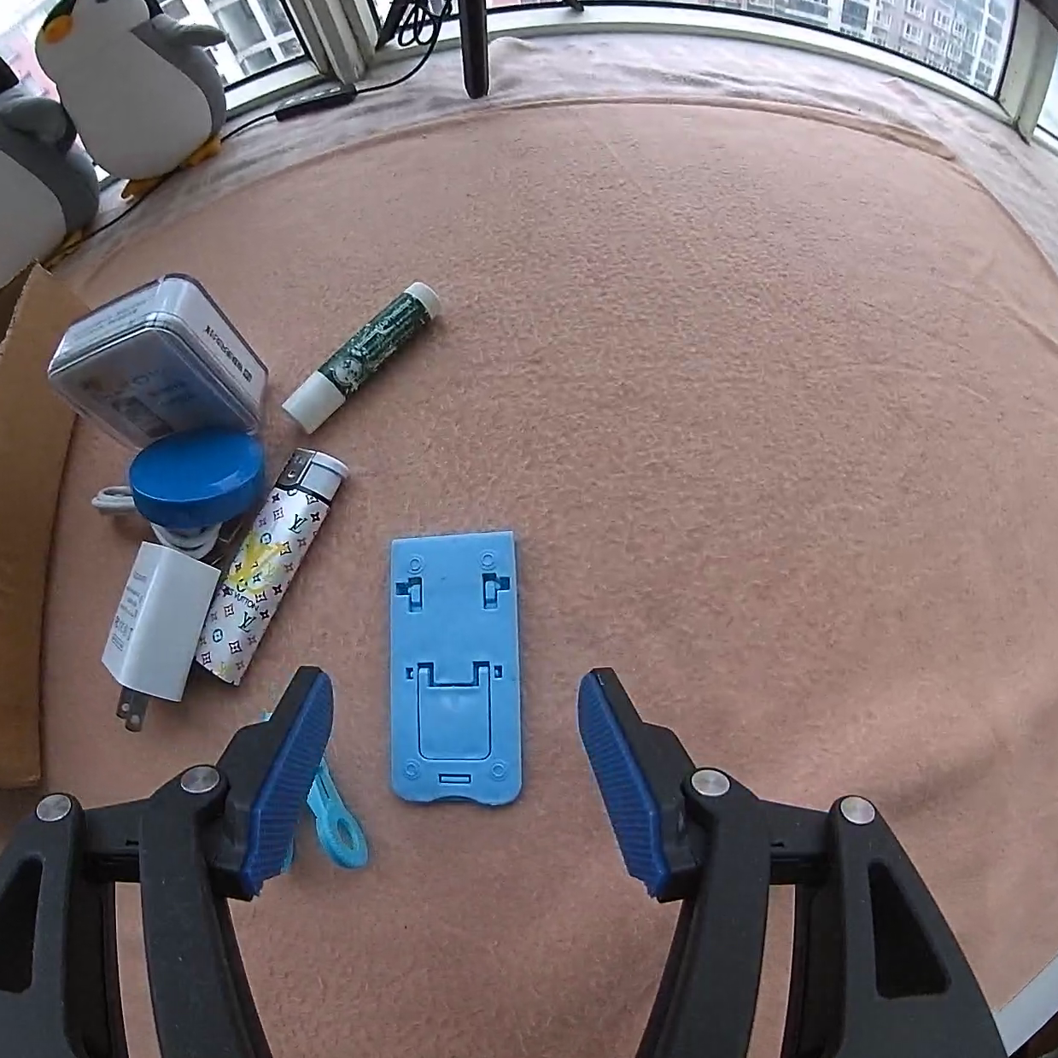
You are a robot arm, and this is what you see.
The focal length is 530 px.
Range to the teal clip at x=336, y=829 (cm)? It's 12.7 centimetres away.
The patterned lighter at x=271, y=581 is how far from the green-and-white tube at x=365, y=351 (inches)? About 3.4 inches.
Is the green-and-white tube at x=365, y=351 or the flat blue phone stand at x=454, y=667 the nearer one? It's the flat blue phone stand.
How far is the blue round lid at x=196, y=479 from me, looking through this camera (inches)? 6.3 inches.
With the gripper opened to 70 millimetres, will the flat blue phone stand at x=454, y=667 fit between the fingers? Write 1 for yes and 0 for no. 1
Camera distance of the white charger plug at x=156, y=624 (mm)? I'd say 144 millimetres.
